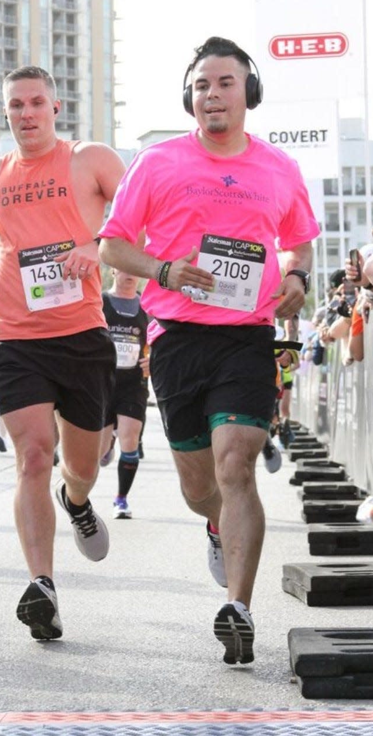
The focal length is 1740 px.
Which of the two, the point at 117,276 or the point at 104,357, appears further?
the point at 117,276

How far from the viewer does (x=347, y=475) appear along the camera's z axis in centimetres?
1387

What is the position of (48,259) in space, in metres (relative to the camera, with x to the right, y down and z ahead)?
(-0.54, -0.43, 6.86)

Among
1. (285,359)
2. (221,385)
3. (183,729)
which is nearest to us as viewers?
(183,729)

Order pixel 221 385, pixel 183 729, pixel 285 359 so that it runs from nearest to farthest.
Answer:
pixel 183 729
pixel 221 385
pixel 285 359

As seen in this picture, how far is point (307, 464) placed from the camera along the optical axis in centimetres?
1669

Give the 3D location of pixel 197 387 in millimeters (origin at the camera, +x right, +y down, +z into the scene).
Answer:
(38, 72, 6304)

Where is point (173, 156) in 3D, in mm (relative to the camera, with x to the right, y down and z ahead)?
(-50, -785, 6469)

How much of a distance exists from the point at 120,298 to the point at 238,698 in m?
7.62

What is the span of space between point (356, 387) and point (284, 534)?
1486 millimetres

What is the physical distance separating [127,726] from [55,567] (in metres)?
4.61

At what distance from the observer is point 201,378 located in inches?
248

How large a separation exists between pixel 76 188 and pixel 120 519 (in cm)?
610

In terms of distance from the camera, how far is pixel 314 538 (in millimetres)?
9945

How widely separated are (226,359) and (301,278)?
1.40 feet

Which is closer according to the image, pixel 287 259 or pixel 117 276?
pixel 287 259

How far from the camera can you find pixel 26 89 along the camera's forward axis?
7.01 meters

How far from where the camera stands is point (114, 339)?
12482 mm

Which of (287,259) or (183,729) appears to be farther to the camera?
(287,259)

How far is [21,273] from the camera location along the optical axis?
6926 millimetres

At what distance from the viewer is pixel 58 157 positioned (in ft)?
23.1

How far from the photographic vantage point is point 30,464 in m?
6.70

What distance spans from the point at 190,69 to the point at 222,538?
182 cm
